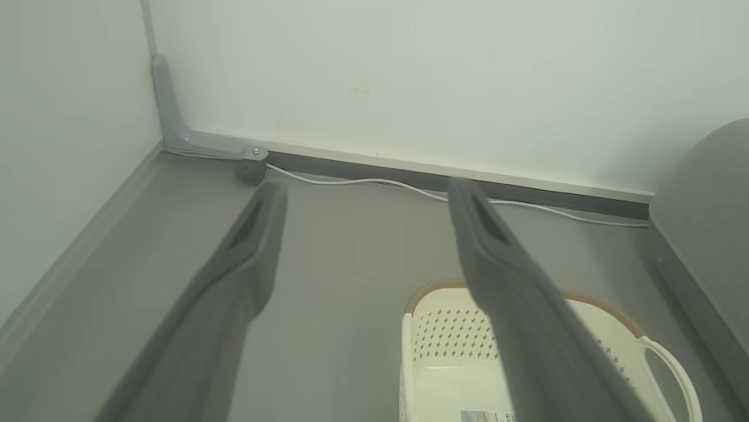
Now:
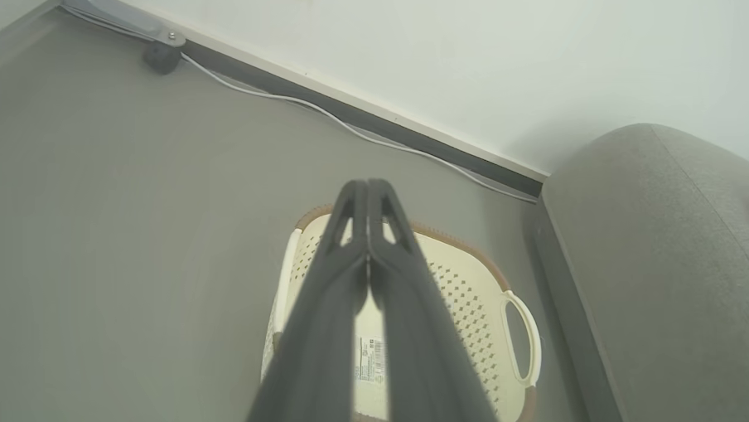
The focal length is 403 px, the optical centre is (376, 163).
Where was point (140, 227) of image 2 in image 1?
[263, 334]
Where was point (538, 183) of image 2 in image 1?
[644, 205]
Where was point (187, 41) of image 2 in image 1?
[270, 152]
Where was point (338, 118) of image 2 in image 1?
[417, 188]
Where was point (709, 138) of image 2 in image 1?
out of view
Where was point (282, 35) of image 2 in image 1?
[349, 126]
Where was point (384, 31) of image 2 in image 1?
[442, 98]
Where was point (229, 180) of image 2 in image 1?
[332, 272]
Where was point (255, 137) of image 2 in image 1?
[346, 224]
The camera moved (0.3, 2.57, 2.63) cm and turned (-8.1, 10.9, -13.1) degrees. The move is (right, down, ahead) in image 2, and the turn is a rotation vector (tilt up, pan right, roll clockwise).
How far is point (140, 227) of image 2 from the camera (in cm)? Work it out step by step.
Same point in image 1: (263, 334)
Lens distortion: small
With the camera's turn undone = (263, 334) rotated by (8.1, -10.9, 13.1) degrees = (151, 242)
Parallax in y = 242 - 227 = 15 px
Pixels from centre = 242 - 163 = 79 px
Depth = (focal length · move down - pixels from centre · move ahead) / parallax = (403 · 2.57 - 79 · 2.63) / 15 = (1035.71 - 207.77) / 15 = 827.94 / 15 = 55.2 cm
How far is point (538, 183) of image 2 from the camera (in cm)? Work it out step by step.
Same point in image 1: (644, 205)
Lens distortion: small
With the camera's turn undone = (644, 205) rotated by (8.1, -10.9, 13.1) degrees = (535, 192)
Parallax in y = 192 - 183 = 9 px, too small to triangulate
Depth ≈ 100.8 cm
